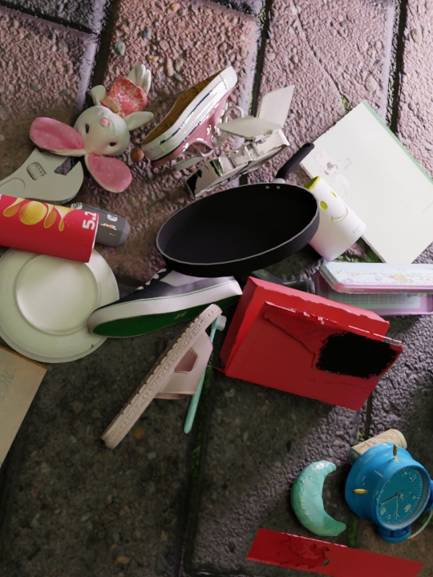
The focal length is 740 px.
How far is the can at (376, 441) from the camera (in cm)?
108.0
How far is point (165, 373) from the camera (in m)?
0.955
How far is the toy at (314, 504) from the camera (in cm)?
104.1
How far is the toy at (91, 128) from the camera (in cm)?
105.2
